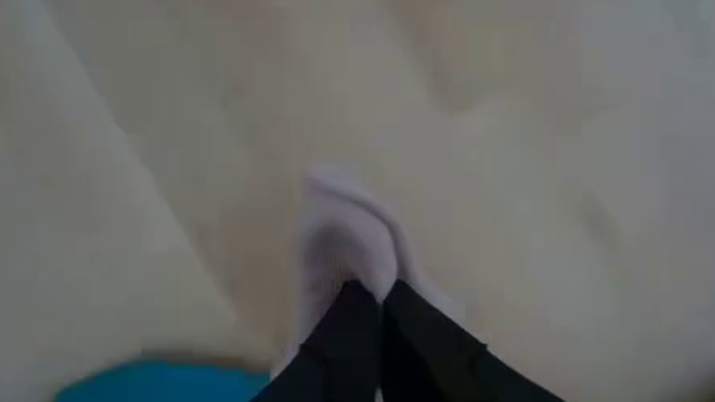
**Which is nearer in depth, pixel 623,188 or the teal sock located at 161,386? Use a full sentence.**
Of pixel 623,188 and the teal sock located at 161,386, the camera is closer to the teal sock located at 161,386.

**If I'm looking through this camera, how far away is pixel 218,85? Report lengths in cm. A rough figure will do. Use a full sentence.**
The distance between the lens and pixel 218,85 is 23 centimeters.

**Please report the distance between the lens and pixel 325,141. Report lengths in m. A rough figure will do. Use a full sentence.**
In camera coordinates, pixel 325,141 has a depth of 0.24 meters.

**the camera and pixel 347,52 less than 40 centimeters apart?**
Yes

